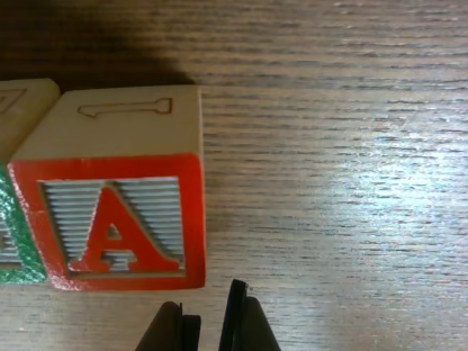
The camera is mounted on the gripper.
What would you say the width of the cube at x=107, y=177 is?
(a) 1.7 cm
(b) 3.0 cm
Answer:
(b) 3.0 cm
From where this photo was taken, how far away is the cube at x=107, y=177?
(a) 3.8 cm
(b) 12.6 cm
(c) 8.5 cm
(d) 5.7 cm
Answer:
(d) 5.7 cm
